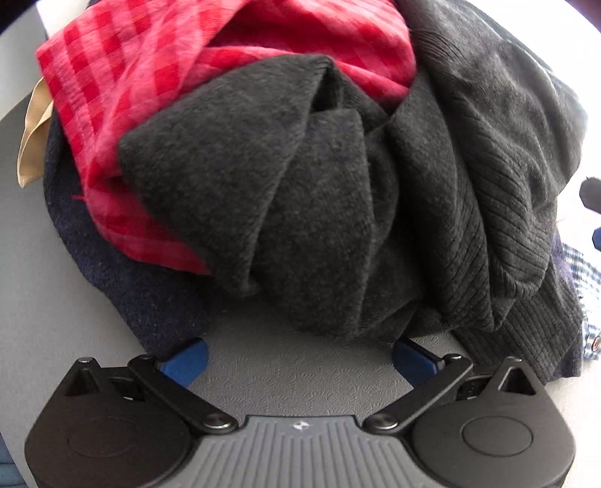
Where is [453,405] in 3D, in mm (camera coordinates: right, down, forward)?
(42, 36, 62)

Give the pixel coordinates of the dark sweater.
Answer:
(301,195)

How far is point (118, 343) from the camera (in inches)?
5.83

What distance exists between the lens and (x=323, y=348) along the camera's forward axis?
0.503ft

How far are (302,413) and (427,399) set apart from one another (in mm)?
89

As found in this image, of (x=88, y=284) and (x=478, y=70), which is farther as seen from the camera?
(x=88, y=284)

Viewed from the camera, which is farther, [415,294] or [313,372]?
[313,372]

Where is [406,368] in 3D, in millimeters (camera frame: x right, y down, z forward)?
(51, 45, 121)

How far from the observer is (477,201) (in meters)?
0.094

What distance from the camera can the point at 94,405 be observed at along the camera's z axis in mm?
56

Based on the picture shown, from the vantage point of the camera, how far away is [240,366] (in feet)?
0.485

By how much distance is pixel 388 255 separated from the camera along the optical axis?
101 mm

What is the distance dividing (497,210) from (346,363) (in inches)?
4.34

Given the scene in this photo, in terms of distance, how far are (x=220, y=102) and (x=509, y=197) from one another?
0.372 feet

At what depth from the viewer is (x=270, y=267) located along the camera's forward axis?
0.272ft

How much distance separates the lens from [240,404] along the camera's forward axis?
0.459 ft

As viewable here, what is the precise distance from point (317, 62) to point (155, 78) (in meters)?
0.050

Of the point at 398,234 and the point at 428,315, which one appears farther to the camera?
the point at 428,315
